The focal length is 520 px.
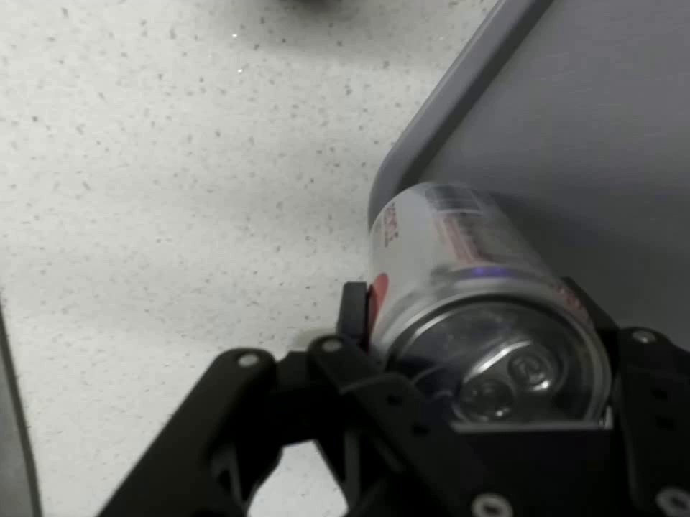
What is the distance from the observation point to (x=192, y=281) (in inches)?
11.43

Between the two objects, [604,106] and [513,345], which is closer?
[513,345]

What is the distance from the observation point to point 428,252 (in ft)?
0.483

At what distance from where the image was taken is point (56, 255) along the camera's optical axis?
0.953 feet

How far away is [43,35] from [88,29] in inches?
0.84

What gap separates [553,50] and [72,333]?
29.7 cm

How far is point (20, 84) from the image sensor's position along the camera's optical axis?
250 millimetres

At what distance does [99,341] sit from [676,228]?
318 millimetres

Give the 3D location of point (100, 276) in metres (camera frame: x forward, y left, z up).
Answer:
(0.294, 0.134, -0.010)

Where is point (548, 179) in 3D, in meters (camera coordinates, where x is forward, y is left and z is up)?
(0.244, -0.096, 0.037)

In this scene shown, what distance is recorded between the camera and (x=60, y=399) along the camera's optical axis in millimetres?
338

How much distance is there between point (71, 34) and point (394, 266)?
190 mm

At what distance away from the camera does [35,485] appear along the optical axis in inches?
14.82

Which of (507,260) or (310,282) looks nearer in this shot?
(507,260)

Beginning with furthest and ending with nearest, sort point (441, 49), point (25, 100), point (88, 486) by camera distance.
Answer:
point (88, 486)
point (25, 100)
point (441, 49)

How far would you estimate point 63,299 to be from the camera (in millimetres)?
303

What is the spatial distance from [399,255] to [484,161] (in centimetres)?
10.9

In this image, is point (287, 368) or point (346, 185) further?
point (346, 185)

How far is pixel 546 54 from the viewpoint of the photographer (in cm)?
22.0

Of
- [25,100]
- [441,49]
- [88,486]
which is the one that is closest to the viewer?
[441,49]

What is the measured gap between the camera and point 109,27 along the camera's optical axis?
235 millimetres

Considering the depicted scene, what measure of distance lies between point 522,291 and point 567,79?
14.1cm

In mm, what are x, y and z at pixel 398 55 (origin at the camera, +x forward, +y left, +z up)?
(229, -24, 89)
